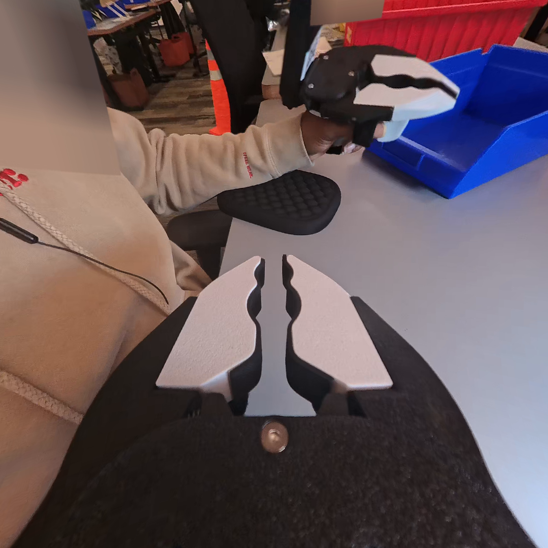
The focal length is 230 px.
Which of the two, the spot at pixel (x=444, y=376) or the blue bin at pixel (x=465, y=140), is further from the camera?

blue bin at pixel (x=465, y=140)

Not the pixel distance, the real one: how far is the blue bin at pixel (x=465, y=140) from the spot at pixel (x=224, y=48), in inches? No need to be exact.

35

Can you tell if the spot at pixel (x=471, y=76) is closer to the camera than the spot at pixel (x=164, y=142)? Reply YES or NO.

NO

